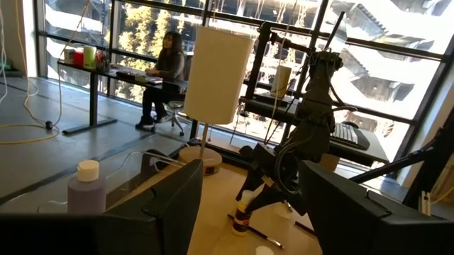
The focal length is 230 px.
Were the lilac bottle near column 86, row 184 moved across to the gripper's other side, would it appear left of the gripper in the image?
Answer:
no
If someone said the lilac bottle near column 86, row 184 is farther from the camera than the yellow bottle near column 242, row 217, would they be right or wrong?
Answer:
wrong
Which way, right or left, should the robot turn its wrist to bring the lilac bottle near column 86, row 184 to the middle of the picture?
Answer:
left
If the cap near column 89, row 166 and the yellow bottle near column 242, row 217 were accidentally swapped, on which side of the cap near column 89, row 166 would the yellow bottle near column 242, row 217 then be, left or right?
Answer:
left
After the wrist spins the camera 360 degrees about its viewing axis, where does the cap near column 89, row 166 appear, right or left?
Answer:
left
